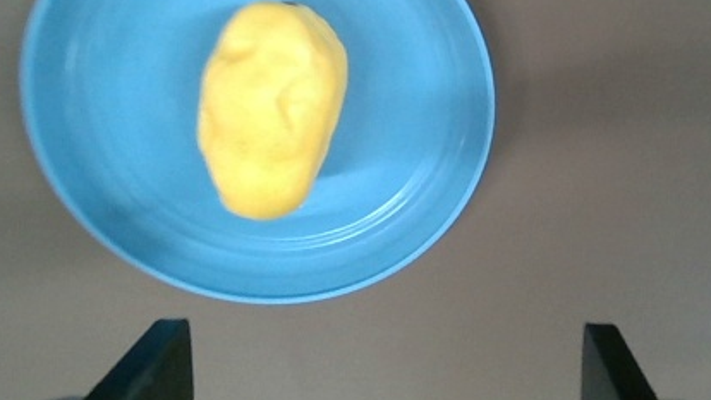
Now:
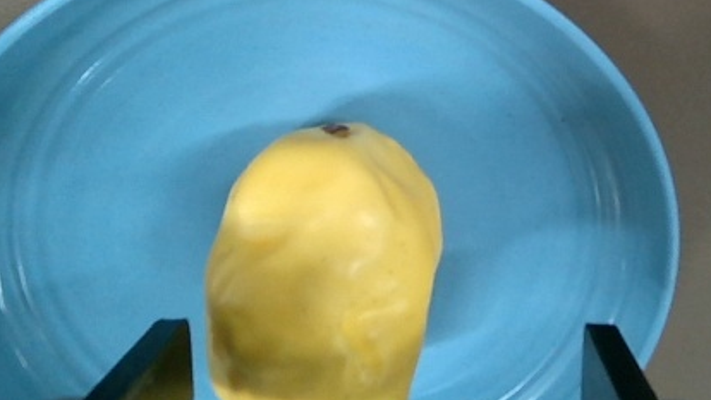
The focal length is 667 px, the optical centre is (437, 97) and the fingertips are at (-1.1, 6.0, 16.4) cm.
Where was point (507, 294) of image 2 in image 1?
[388, 151]
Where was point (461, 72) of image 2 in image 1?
out of view
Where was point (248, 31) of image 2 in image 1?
out of view
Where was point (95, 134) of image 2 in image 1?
[141, 1]
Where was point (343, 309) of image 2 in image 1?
[280, 95]
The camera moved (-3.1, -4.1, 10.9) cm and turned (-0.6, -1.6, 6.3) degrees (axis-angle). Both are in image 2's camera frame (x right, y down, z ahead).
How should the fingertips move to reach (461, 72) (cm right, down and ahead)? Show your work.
In image 1: out of view, so can't triangulate
Depth by eye ~ 17.7 cm
Right of the camera = (x - centre x) * depth / focal length = (461 - 437) * 17.7 / 667 = 0.6 cm
Down from the camera = (y - centre y) * depth / focal length = (72 - 97) * 17.7 / 667 = -0.7 cm
Offset = (right, down, depth) - fingertips = (0.6, -0.7, 17.7) - (-1.1, 6.0, 16.4) = (1.7, -6.7, 1.3) cm
Between the fingers? no
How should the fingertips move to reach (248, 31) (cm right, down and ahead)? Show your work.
In image 1: out of view, so can't triangulate
Depth by eye ~ 16.8 cm
Right of the camera = (x - centre x) * depth / focal length = (248 - 437) * 16.8 / 667 = -4.8 cm
Down from the camera = (y - centre y) * depth / focal length = (31 - 97) * 16.8 / 667 = -1.7 cm
Offset = (right, down, depth) - fingertips = (-4.8, -1.7, 16.8) - (-1.1, 6.0, 16.4) = (-3.7, -7.7, 0.4) cm
Between the fingers? no
